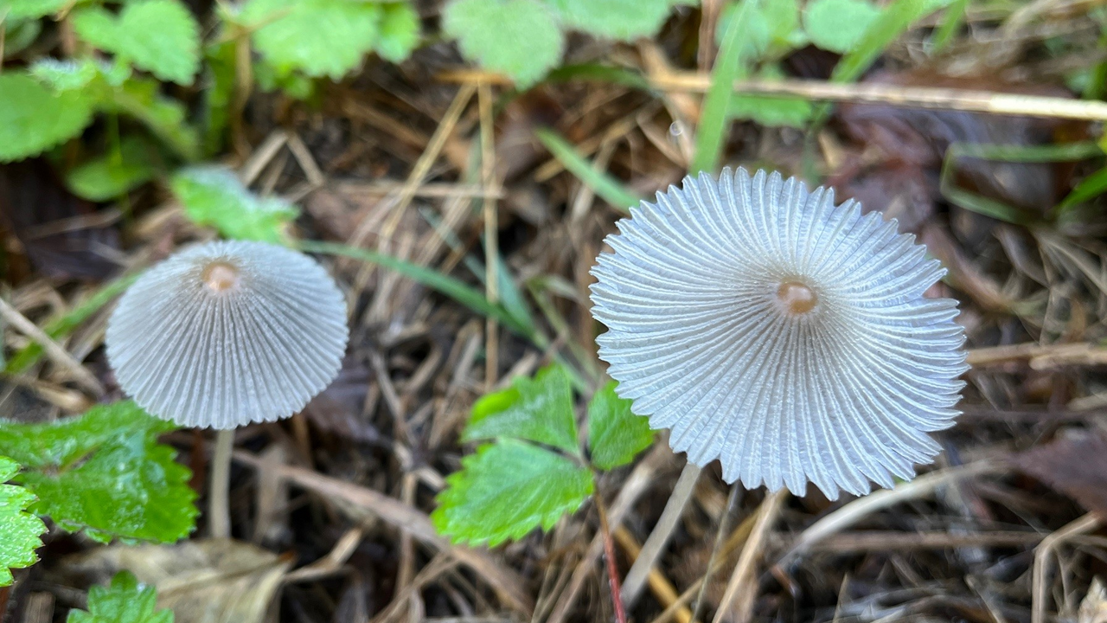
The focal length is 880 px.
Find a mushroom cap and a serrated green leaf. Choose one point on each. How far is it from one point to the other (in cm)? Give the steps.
Mushroom cap: at (778, 332), depth ≈ 6.0 cm
Serrated green leaf: at (509, 493), depth ≈ 7.2 cm
Gap across the image ≈ 2.3 cm
Depth gap = 7.2 - 6.0 = 1.2 cm
Distance = sqrt(gap across the image^2 + depth gap^2) = sqrt(2.3^2 + 1.2^2) = 2.6 cm
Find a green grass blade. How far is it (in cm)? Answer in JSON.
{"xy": [426, 280], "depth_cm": 8.9}
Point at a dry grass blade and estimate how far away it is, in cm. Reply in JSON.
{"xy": [404, 523], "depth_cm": 8.0}
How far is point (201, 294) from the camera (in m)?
0.07
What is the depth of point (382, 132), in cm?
10.2
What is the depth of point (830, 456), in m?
0.06
